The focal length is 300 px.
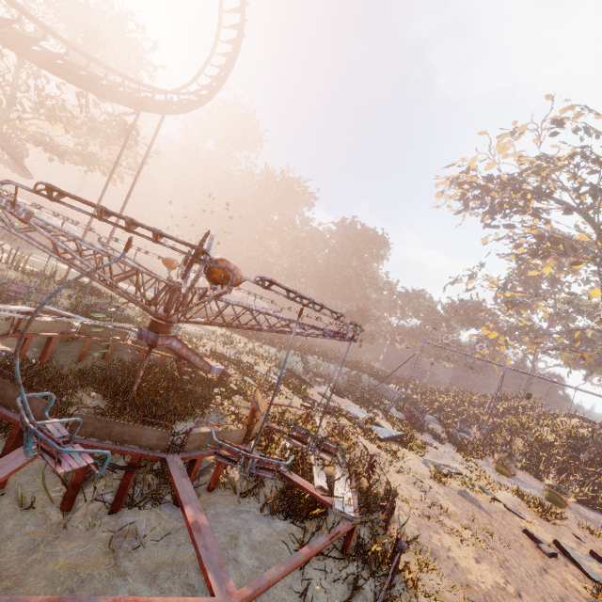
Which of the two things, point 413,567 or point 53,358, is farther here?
point 53,358

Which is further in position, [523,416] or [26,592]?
[523,416]

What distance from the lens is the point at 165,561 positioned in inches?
173

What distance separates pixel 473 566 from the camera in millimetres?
6574

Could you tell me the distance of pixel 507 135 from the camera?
2303 centimetres

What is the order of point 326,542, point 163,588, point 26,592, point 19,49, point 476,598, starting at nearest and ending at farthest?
point 26,592 < point 163,588 < point 326,542 < point 476,598 < point 19,49

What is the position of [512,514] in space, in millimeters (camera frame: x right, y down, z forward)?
(8200, 8273, 11688)

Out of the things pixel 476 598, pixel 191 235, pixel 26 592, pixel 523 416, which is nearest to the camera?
pixel 26 592

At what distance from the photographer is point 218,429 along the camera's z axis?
8.45 metres

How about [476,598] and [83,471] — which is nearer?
[83,471]

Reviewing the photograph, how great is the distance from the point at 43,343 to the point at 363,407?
1777cm

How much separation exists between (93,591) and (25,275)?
16.9 metres

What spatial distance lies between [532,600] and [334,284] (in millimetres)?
60687

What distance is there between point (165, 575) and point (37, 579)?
146 centimetres

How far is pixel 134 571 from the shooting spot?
414 cm

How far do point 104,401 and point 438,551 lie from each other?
8577 millimetres

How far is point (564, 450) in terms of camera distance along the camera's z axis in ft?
69.3

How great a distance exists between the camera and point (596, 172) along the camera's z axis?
20.2 metres

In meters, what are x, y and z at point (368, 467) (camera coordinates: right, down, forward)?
(2.02, 4.98, 9.03)

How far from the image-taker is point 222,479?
6223 millimetres

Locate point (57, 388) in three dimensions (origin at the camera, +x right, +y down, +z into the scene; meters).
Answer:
(-5.86, 2.12, 7.25)

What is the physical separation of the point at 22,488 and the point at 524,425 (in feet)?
100

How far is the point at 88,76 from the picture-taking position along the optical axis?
1339 centimetres
